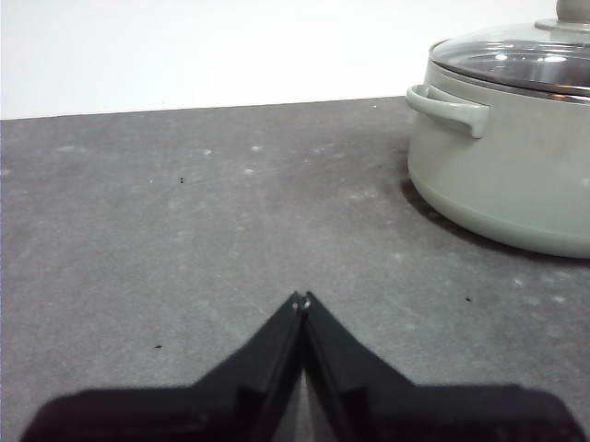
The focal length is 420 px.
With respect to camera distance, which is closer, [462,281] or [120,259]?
[462,281]

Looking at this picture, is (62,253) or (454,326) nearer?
(454,326)

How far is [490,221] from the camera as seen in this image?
338 mm

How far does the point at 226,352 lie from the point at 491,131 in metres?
0.245

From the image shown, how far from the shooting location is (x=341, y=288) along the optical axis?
31.9cm

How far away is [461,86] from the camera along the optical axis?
1.065 ft

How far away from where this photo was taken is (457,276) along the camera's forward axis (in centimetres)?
33.0

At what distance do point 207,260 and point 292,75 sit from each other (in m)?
0.477

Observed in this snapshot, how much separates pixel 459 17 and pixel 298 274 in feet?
2.030

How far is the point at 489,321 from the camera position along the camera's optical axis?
28.9 centimetres

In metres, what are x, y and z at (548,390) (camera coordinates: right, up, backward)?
(0.143, -0.098, -0.243)

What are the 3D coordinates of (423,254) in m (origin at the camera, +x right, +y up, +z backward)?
(0.103, -0.028, -0.355)

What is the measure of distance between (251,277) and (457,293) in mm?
158

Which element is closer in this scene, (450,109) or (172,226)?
(450,109)

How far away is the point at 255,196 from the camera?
1.459ft

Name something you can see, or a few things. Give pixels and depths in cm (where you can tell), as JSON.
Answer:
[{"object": "lid", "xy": [516, 60]}, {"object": "pot", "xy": [502, 175], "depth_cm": 31.7}, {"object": "bench", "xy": [184, 230], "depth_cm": 38.7}]

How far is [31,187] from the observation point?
46.1 centimetres

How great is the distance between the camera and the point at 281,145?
0.570 meters
